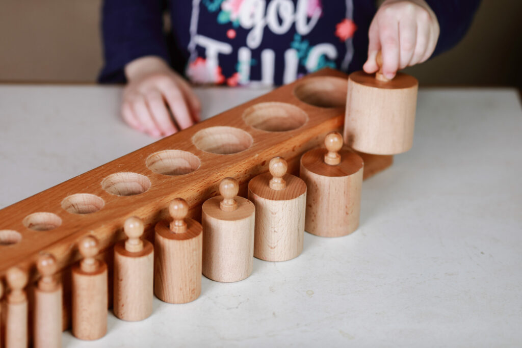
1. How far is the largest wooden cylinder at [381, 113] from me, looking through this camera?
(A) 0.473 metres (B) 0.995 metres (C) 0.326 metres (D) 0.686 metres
(D) 0.686 metres
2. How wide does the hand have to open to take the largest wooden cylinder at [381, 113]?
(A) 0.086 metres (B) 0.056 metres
(B) 0.056 metres
